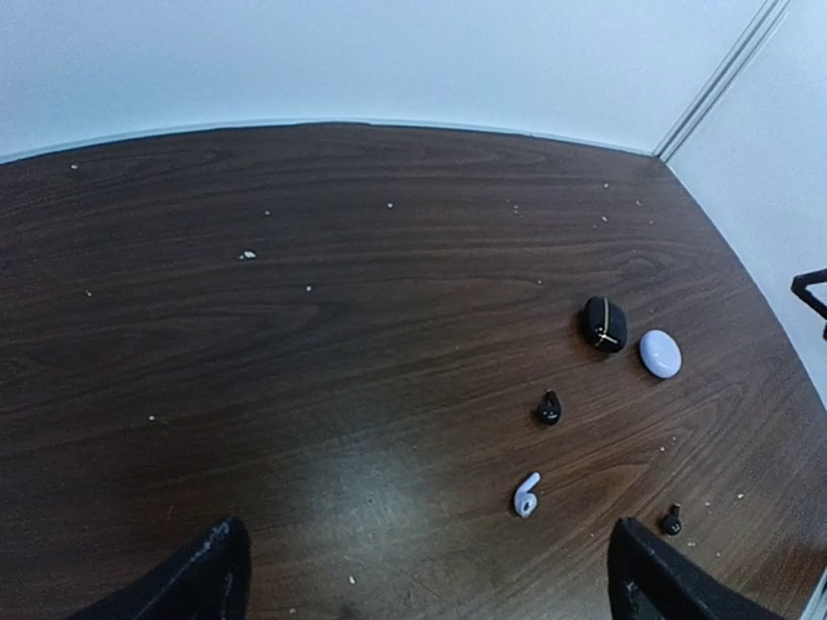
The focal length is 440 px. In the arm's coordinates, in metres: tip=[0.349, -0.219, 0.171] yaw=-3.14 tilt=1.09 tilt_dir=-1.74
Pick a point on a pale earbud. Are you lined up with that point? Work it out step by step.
Pale earbud: pixel (526, 495)
Spot straight below the gripper: (340, 575)
Offset right in the image ≈ 0.117 m
Offset up in the image ≈ 0.056 m
Image right, in the arm's axes = (cos(yaw), sin(yaw)) = (cos(-3.14), sin(-3.14)) = (-1.000, -0.002)
Image up, in the arm's axes = (-sin(yaw), cos(yaw)) = (0.002, -1.000)
Move = offset right · image right + offset up · image up = 0.117 · (-1.000, -0.002) + 0.056 · (0.002, -1.000) = (-0.117, -0.056) m
New position = tip + move = (0.349, -0.219) + (-0.117, -0.056) = (0.232, -0.275) m
Length of the move = √((-0.117)² + (-0.056)²) = 0.130 m
Lined up (within 0.02 m)? 0.130 ≥ 0.02, so no
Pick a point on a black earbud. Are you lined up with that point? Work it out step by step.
Black earbud: pixel (548, 411)
Spot straight below the gripper: (340, 575)
Offset right in the image ≈ 0.140 m
Offset up in the image ≈ 0.120 m
Image right, in the arm's axes = (cos(yaw), sin(yaw)) = (cos(-3.14), sin(-3.14)) = (-1.000, -0.002)
Image up, in the arm's axes = (-sin(yaw), cos(yaw)) = (0.002, -1.000)
Move = offset right · image right + offset up · image up = 0.140 · (-1.000, -0.002) + 0.120 · (0.002, -1.000) = (-0.140, -0.120) m
New position = tip + move = (0.349, -0.219) + (-0.140, -0.120) = (0.209, -0.339) m
Length of the move = √((-0.140)² + (-0.120)²) = 0.184 m
Lined up (within 0.02 m)? 0.184 ≥ 0.02, so no
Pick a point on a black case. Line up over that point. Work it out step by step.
Black case: pixel (604, 323)
Spot straight below the gripper: (340, 575)
Offset right in the image ≈ 0.202 m
Offset up in the image ≈ 0.204 m
Image right, in the arm's axes = (cos(yaw), sin(yaw)) = (cos(-3.14), sin(-3.14)) = (-1.000, -0.002)
Image up, in the arm's axes = (-sin(yaw), cos(yaw)) = (0.002, -1.000)
Move = offset right · image right + offset up · image up = 0.202 · (-1.000, -0.002) + 0.204 · (0.002, -1.000) = (-0.202, -0.204) m
New position = tip + move = (0.349, -0.219) + (-0.202, -0.204) = (0.147, -0.423) m
Length of the move = √((-0.202)² + (-0.204)²) = 0.287 m
Lined up before moving (within 0.02 m)? 0.287 ≥ 0.02, so no
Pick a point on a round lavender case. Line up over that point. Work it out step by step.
Round lavender case: pixel (659, 351)
Spot straight below the gripper: (340, 575)
Offset right in the image ≈ 0.274 m
Offset up in the image ≈ 0.191 m
Image right, in the arm's axes = (cos(yaw), sin(yaw)) = (cos(-3.14), sin(-3.14)) = (-1.000, -0.002)
Image up, in the arm's axes = (-sin(yaw), cos(yaw)) = (0.002, -1.000)
Move = offset right · image right + offset up · image up = 0.274 · (-1.000, -0.002) + 0.191 · (0.002, -1.000) = (-0.274, -0.192) m
New position = tip + move = (0.349, -0.219) + (-0.274, -0.192) = (0.075, -0.411) m
Length of the move = √((-0.274)² + (-0.192)²) = 0.335 m
Lined up before moving (within 0.02 m)? 0.335 ≥ 0.02, so no
